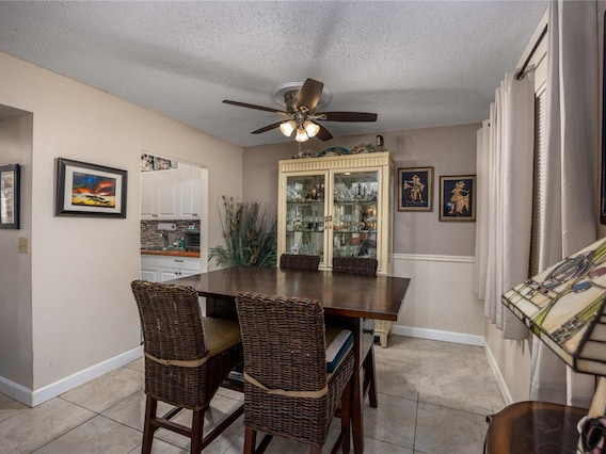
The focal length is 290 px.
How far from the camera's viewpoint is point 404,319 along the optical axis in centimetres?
337

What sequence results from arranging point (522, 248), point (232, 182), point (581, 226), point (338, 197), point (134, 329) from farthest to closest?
point (232, 182) → point (338, 197) → point (134, 329) → point (522, 248) → point (581, 226)

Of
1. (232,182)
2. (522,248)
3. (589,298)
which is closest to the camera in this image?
(589,298)

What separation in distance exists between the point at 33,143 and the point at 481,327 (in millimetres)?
4297

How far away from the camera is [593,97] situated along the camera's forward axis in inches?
37.6

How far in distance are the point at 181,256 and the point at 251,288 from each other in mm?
2381

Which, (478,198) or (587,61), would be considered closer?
(587,61)

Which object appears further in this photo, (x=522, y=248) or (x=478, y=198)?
(x=478, y=198)

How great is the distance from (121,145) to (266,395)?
98.6 inches

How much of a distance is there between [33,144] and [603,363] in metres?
3.02

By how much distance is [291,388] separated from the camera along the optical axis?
126 centimetres

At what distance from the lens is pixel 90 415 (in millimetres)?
2063

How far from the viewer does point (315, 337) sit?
46.3 inches

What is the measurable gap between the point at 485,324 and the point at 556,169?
2.42 metres

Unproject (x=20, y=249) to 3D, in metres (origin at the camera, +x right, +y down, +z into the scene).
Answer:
(-2.05, 0.17, 2.22)

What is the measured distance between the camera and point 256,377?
133cm

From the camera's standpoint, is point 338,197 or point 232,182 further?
point 232,182

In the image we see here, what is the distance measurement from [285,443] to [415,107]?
285cm

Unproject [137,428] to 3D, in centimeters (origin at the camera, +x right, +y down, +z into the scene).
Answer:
(-105, 129, 191)

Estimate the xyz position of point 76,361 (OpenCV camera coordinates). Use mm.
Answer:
(-1809, 1083, 2422)

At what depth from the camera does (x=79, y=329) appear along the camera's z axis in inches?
96.0

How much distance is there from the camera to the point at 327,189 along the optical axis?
11.0ft

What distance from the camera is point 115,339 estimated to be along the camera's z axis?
2711 mm
